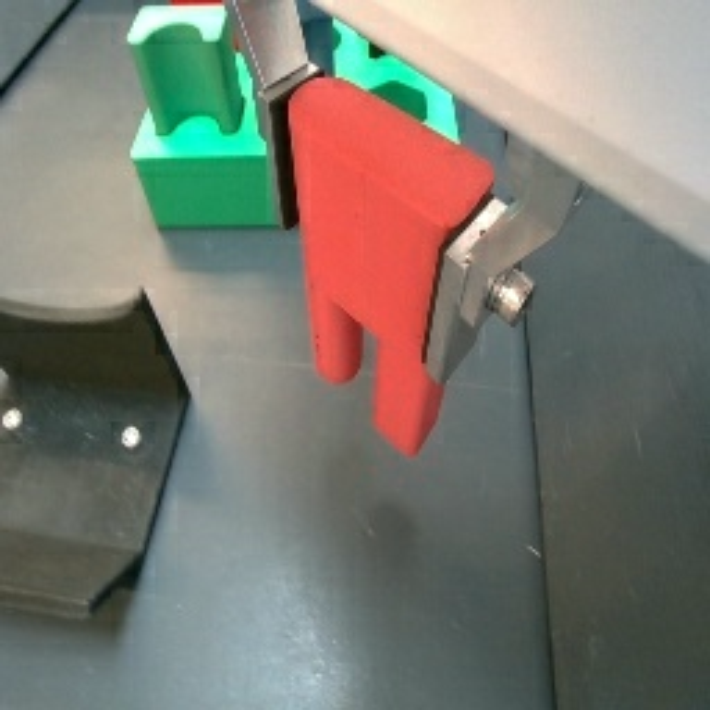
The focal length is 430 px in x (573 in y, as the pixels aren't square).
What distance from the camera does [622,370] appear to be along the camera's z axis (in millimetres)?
218

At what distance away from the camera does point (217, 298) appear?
307mm

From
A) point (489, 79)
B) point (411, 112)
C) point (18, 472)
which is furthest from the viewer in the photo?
point (411, 112)

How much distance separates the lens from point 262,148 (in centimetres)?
30.0

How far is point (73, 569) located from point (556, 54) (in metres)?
0.240

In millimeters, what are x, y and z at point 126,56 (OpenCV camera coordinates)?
(-238, -241, 462)

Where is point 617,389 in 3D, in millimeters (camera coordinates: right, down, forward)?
(136, 13, 217)

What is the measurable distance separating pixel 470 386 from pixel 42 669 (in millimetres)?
252

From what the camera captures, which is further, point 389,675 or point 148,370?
point 148,370

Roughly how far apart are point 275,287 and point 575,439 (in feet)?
0.667

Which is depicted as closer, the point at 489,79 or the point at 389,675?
the point at 489,79

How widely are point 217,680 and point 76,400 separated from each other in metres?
0.154

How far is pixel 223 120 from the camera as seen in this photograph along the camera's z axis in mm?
302

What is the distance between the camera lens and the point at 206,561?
22.7cm

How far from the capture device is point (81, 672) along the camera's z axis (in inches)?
8.11

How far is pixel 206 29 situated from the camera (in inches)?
10.79

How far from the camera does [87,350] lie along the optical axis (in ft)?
0.794

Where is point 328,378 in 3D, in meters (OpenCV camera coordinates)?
(-0.009, 0.009, 0.209)

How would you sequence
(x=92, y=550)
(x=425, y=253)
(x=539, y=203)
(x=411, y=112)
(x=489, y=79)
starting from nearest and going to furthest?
(x=489, y=79)
(x=539, y=203)
(x=425, y=253)
(x=92, y=550)
(x=411, y=112)

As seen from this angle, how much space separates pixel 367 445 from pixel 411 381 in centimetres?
10.4

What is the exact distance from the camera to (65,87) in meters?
0.438

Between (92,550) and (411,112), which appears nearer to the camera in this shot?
(92,550)

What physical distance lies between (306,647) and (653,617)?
0.150 m
